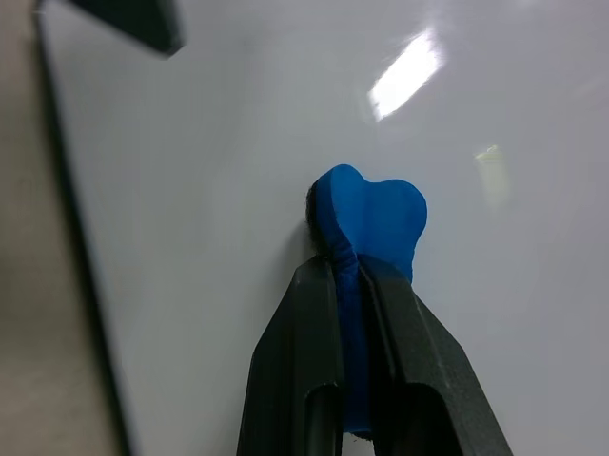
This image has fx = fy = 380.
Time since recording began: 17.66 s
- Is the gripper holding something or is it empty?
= Holding something
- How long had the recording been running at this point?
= The recording had been running for 17.66 seconds.
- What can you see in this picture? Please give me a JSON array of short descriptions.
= ["soft-looking blue object", "black gripper fingers", "glossy white surface with a dark edge", "dark object at the top edge"]
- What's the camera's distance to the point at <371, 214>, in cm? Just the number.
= 10
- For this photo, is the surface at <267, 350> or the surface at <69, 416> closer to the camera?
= surface at <267, 350>
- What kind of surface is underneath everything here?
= It is a smooth, glossy white surface that reflects the light.
